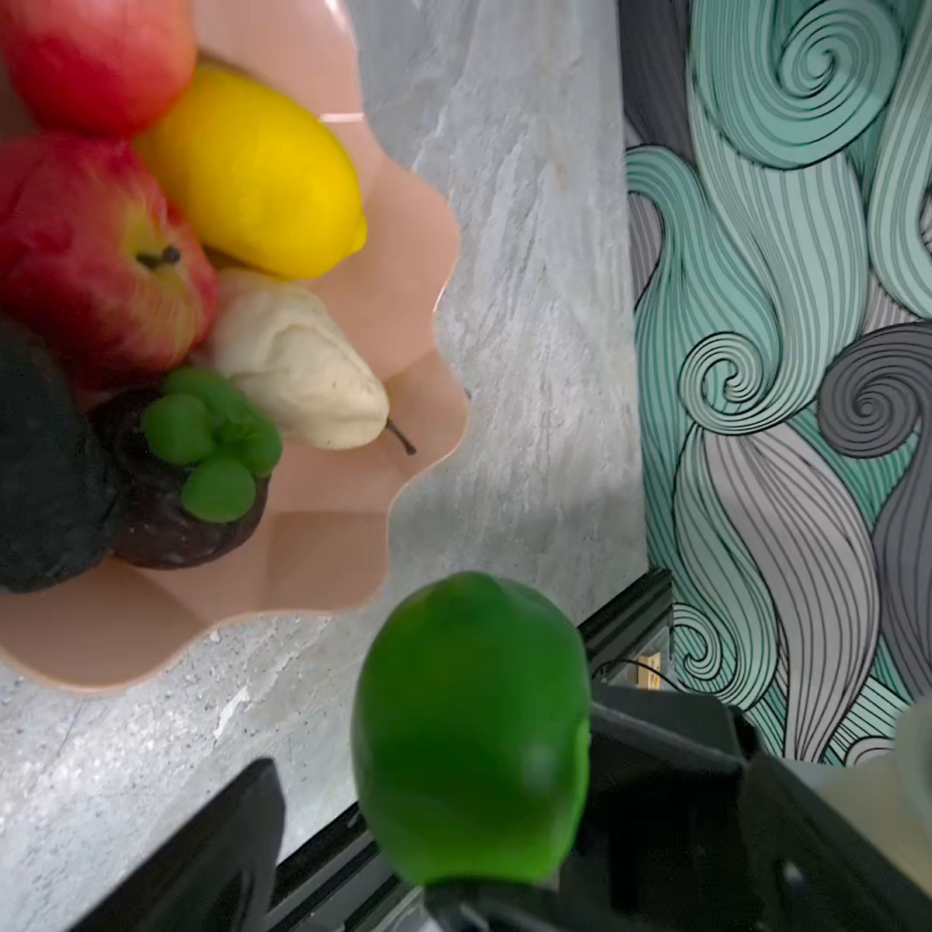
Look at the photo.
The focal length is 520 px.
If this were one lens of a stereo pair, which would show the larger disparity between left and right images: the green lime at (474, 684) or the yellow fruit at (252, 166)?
The green lime
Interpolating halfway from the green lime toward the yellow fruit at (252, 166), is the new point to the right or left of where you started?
Left
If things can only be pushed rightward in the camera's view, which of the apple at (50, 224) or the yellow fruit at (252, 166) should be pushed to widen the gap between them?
The yellow fruit
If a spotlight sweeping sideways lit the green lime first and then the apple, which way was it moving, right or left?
Left
